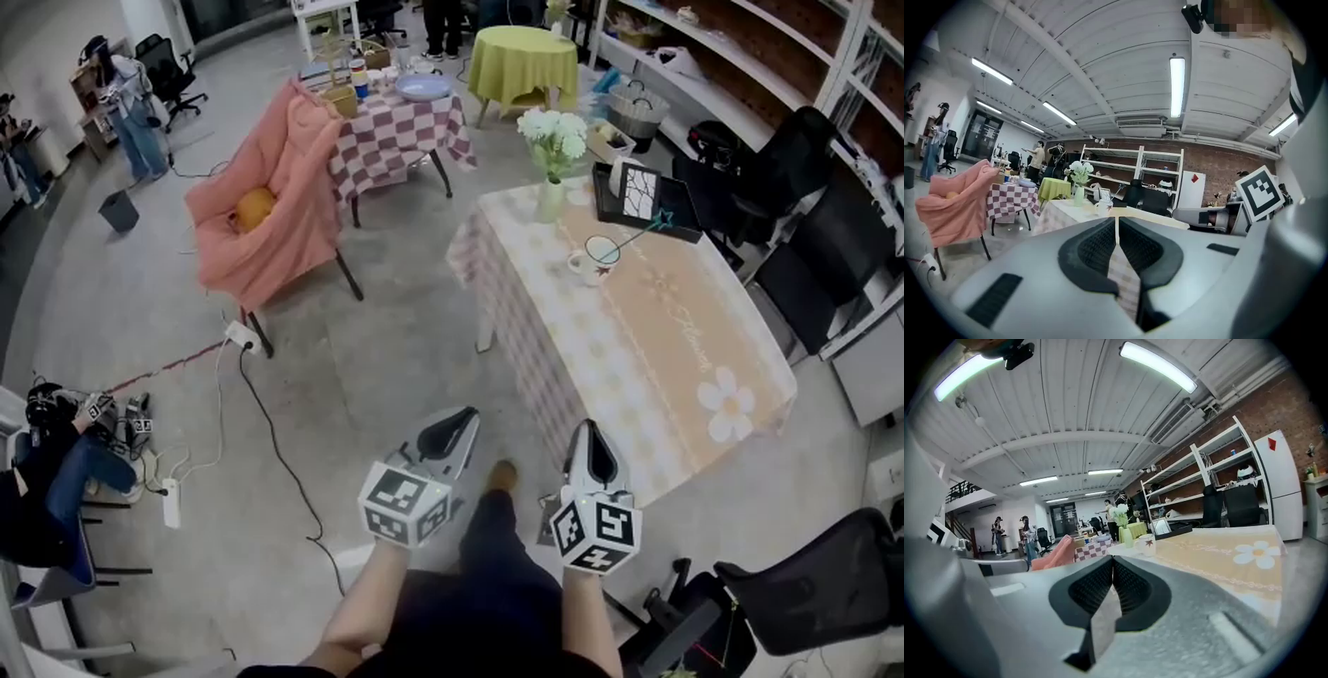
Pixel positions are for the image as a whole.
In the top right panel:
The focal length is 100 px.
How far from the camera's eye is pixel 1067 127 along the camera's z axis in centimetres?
331.9

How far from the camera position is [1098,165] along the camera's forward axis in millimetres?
3358

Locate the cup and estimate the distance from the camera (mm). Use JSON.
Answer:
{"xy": [1103, 204], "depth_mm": 492}

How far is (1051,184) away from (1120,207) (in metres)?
1.501

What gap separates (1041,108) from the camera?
9.142 feet

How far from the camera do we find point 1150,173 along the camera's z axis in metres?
2.764

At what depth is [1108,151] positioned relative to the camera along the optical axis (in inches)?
121.90

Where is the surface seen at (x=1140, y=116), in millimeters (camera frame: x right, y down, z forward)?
(683, -1445, 2561)

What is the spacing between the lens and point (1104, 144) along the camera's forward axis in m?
3.206

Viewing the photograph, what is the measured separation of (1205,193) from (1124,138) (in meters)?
2.982

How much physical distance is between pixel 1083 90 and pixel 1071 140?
3.120 meters

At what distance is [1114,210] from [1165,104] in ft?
7.978

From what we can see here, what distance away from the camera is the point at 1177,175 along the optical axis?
2169 mm

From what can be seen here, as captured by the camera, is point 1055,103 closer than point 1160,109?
No

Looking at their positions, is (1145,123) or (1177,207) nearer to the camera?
(1177,207)

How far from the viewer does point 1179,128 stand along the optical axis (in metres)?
2.309

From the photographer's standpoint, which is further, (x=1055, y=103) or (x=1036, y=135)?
(x=1036, y=135)

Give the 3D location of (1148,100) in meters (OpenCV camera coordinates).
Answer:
(0.754, -1.544, 1.962)
